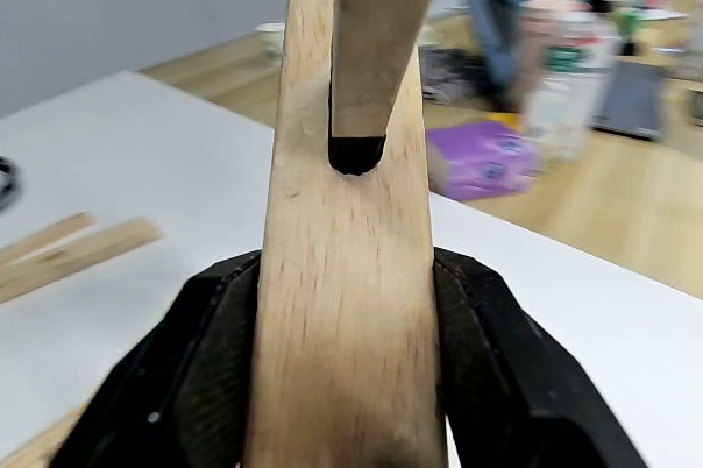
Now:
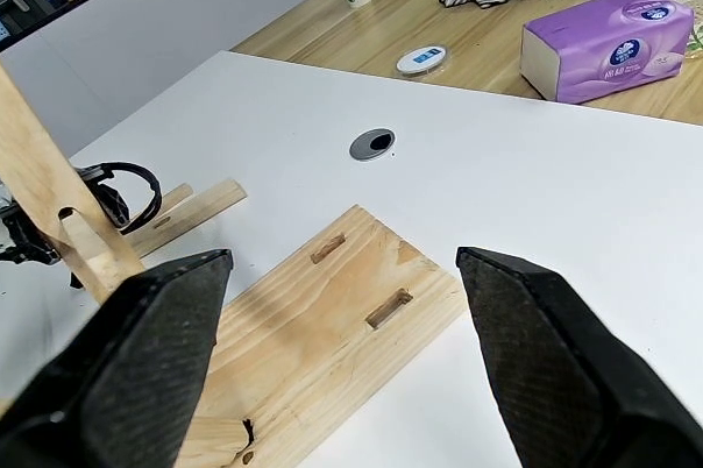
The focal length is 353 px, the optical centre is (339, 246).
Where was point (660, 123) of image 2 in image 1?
[513, 228]
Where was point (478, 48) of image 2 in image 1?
hidden
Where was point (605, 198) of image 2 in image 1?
hidden
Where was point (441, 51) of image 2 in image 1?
hidden
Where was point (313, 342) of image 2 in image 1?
hidden
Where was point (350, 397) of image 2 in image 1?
hidden
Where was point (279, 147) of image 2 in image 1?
[199, 190]
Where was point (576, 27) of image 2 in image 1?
[461, 144]
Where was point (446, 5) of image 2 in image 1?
hidden
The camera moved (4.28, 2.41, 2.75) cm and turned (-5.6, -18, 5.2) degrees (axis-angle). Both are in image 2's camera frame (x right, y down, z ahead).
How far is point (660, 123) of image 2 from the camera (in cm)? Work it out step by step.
Same point in image 1: (513, 228)
Lens distortion: small
Corrected for the turn = (513, 228) rotated by (5.6, 18, -5.2) degrees = (682, 158)
Disparity in y = 158 - 123 = 35 px
Pixels from centre = 158 - 246 = -88 px
Depth = (focal length * move down - pixels from centre * move ahead) / disparity = (353 * 2.41 - (-88) * 2.75) / 35 = (850.73 - (-242)) / 35 = 1092.73 / 35 = 31.2 cm
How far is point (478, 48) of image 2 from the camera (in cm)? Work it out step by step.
Same point in image 1: hidden, so can't triangulate
Depth by eye: about 53.1 cm
